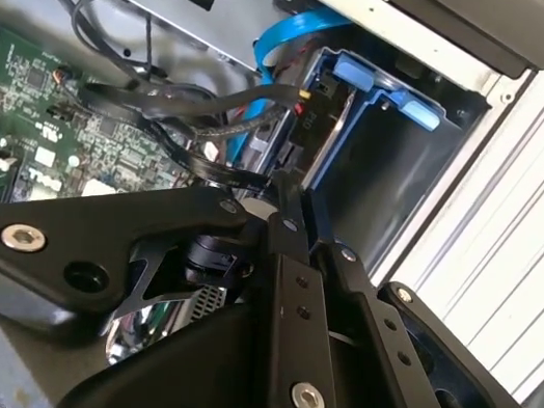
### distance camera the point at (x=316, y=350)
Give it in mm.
Close to 77 millimetres.

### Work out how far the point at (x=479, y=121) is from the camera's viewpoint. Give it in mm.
Maybe 161 millimetres.

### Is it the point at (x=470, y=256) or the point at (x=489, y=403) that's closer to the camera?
The point at (x=489, y=403) is closer.

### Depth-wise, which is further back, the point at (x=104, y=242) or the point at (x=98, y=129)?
The point at (x=98, y=129) is the farther one.

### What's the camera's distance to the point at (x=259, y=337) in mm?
It's about 81 millimetres away.

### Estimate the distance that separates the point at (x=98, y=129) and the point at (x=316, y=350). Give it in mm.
roughly 287 millimetres

